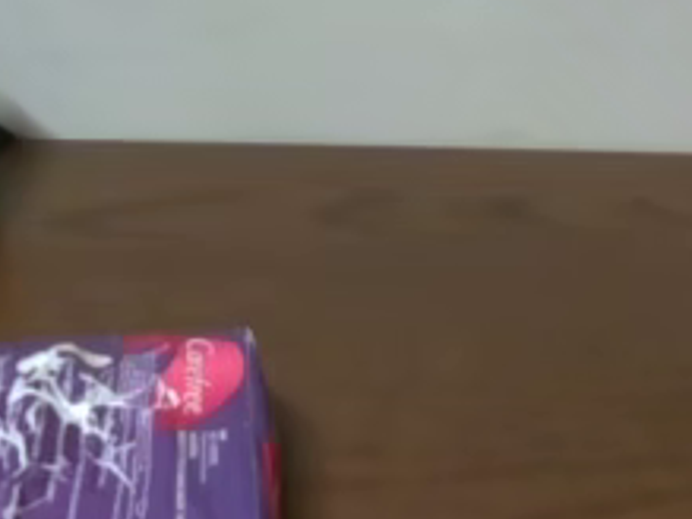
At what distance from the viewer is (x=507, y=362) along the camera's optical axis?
0.420 metres

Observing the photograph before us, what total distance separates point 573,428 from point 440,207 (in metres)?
0.188

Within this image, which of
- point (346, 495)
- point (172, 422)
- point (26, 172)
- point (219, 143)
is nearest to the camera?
point (172, 422)

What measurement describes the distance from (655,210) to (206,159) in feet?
0.816

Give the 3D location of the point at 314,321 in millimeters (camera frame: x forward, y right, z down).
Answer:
(446, -14, 27)

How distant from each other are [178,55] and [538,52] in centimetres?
20.2

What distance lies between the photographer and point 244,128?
1.979 ft

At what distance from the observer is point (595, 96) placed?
594mm

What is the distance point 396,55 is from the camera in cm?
58.2

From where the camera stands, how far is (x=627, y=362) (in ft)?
1.384

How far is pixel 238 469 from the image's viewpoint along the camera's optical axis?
0.275 metres

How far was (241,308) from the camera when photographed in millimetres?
453

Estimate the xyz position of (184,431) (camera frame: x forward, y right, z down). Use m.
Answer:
(0.288, -0.046, 0.049)

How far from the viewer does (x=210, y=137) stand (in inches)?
23.83

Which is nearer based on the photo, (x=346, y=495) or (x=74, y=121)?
(x=346, y=495)

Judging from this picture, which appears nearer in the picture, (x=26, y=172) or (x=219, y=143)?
(x=26, y=172)

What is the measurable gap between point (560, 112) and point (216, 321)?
26.1 cm

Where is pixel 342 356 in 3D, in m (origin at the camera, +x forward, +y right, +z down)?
(0.422, -0.002, 0.040)

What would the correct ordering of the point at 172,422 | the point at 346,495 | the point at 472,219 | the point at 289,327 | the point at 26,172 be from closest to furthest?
the point at 172,422 < the point at 346,495 < the point at 289,327 < the point at 472,219 < the point at 26,172

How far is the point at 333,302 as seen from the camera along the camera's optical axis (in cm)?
46.0

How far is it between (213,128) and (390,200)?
0.409 feet

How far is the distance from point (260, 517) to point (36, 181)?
0.351 metres
